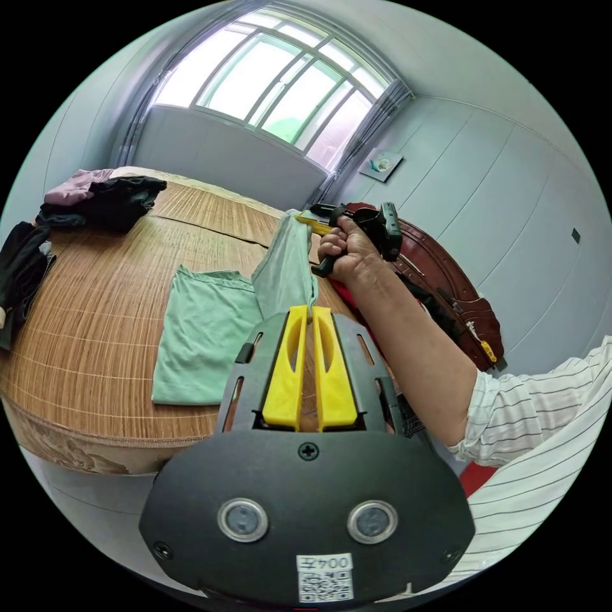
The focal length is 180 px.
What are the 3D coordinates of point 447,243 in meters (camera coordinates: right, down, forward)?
(1.518, -0.741, 1.527)

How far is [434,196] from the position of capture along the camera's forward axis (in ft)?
5.155

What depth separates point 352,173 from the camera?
2461mm

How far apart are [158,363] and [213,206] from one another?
113.8 centimetres

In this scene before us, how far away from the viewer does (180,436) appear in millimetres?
232

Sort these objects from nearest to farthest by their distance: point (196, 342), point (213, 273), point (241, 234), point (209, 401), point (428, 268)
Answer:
point (209, 401), point (196, 342), point (213, 273), point (241, 234), point (428, 268)

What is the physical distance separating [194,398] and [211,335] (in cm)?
16.7

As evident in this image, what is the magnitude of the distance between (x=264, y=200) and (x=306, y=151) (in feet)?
3.346

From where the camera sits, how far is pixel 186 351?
0.336 metres

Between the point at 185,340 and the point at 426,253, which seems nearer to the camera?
the point at 185,340

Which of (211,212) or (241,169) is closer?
(211,212)

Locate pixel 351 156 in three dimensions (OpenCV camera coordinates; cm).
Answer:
(71.0, -251.8, 222.0)

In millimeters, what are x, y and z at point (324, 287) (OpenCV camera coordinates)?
(97, -139, 1024)

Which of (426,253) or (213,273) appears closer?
(213,273)

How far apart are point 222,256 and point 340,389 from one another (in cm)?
77.2

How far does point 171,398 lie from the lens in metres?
0.261

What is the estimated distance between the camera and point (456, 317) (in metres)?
1.292

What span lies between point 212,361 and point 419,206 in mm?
2525

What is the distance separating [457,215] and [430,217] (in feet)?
1.085

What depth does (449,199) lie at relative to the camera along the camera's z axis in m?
1.435

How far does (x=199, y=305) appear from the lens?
448 millimetres

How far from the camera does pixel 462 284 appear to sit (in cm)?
133.8

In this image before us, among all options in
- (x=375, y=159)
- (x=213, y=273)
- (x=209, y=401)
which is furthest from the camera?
(x=375, y=159)
